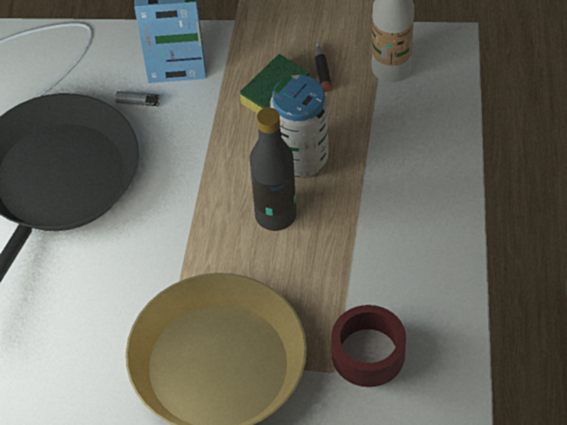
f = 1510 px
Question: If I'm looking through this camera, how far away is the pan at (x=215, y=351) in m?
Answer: 2.04 m

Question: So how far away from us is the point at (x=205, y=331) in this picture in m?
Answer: 2.06 m

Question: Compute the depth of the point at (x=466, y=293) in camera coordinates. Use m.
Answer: 2.08 m

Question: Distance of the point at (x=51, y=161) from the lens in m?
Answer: 2.22 m

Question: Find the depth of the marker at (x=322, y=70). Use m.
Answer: 2.28 m

